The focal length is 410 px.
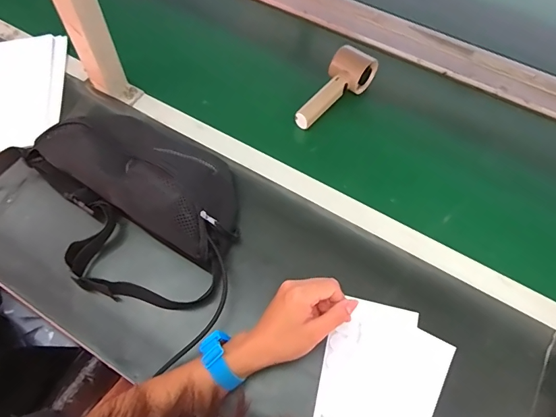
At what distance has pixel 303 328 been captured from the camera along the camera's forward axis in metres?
0.412

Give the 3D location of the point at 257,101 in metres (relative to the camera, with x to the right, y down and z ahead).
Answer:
(-0.032, -0.163, 0.619)

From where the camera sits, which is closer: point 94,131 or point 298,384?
point 298,384

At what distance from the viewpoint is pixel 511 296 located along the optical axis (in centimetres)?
50.0

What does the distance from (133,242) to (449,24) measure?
0.928m

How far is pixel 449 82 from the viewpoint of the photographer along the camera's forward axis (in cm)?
68.5

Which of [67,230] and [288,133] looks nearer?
[67,230]

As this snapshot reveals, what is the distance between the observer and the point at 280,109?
61.7 centimetres

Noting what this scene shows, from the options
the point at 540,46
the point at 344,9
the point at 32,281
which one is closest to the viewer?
the point at 32,281

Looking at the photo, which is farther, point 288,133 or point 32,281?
point 288,133

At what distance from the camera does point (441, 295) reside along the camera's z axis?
492 millimetres

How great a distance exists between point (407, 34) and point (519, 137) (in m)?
0.260

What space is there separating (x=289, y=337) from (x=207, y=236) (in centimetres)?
15.2

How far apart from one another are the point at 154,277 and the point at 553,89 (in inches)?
26.52

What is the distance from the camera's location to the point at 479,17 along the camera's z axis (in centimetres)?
98.8

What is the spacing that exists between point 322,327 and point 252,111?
1.149 feet

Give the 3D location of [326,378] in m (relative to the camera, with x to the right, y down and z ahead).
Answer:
(0.054, 0.193, 0.464)

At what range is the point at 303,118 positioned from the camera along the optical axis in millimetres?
604

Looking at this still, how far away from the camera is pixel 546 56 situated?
38.58 inches

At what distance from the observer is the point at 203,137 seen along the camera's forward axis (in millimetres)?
601

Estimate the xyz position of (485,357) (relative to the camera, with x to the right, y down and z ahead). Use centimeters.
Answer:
(23.4, 16.8, 46.7)

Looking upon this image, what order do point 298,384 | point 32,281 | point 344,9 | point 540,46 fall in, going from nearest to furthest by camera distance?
1. point 298,384
2. point 32,281
3. point 344,9
4. point 540,46

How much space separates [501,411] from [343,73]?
484 millimetres
